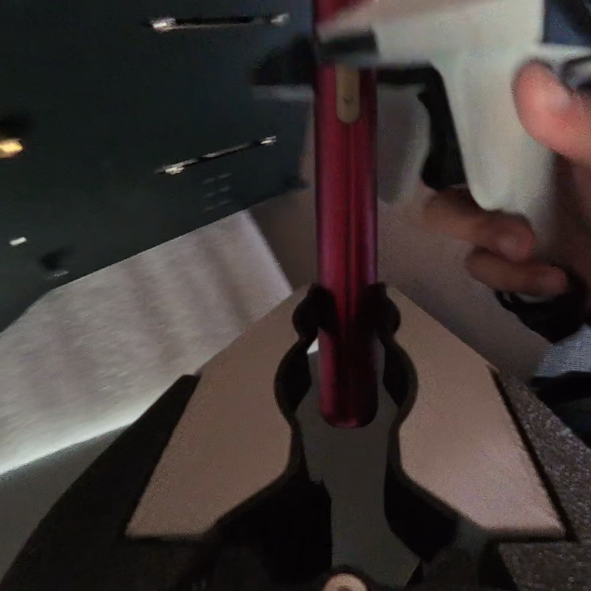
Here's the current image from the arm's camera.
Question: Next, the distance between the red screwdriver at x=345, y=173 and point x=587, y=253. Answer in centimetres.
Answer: 13.3 centimetres

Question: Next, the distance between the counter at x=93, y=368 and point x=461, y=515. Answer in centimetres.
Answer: 16.8 centimetres

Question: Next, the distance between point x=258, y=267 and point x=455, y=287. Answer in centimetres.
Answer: 13.0 centimetres

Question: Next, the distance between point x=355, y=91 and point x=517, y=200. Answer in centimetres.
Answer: 8.0 centimetres

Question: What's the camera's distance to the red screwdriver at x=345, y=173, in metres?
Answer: 0.124 metres

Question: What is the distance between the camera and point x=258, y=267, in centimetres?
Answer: 23.6 centimetres

